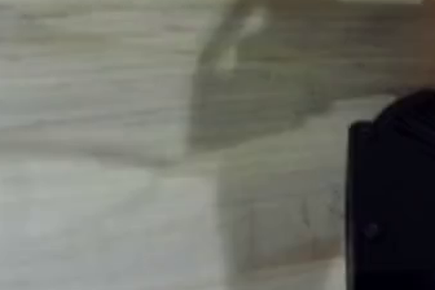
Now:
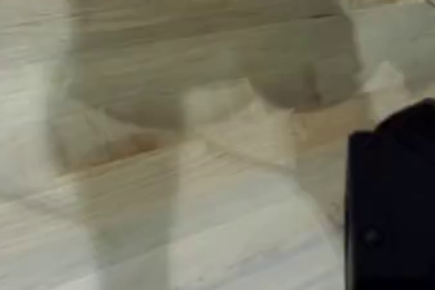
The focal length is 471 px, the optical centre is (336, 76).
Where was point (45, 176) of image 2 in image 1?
[220, 278]
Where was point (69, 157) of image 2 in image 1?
[259, 257]
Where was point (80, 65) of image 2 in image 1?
[325, 135]
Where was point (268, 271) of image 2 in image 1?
out of view
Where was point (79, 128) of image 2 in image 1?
[287, 222]
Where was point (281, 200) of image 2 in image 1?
out of view
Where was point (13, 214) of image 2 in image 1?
out of view
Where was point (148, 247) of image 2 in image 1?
out of view
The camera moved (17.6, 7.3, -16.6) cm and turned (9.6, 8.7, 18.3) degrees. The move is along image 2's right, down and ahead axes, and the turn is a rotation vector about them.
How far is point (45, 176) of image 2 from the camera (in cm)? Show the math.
In image 1: (220, 278)
Lens distortion: small
Corrected for the turn = (220, 278) rotated by (-9.6, -8.7, -18.3) degrees = (221, 434)
Shift in y = 434 − 176 = 258 px
Pixels from centre = 434 − 76 = 358 px
Depth = (focal length × move down − pixels from centre × move ahead) ÷ shift = (471 × 7.3 − 358 × (-16.6)) ÷ 258 = (3438.3 − (-5942.8)) ÷ 258 = 9381.1 ÷ 258 = 36.4 cm
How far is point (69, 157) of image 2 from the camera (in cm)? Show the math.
In image 1: (259, 257)
Lens distortion: small
Corrected for the turn = (259, 257) rotated by (-9.6, -8.7, -18.3) degrees = (257, 390)
Shift in y = 390 − 157 = 233 px
Pixels from centre = 390 − 76 = 314 px
Depth = (focal length × move down − pixels from centre × move ahead) ÷ shift = (471 × 7.3 − 314 × (-16.6)) ÷ 233 = (3438.3 − (-5212.4)) ÷ 233 = 8650.7 ÷ 233 = 37.1 cm
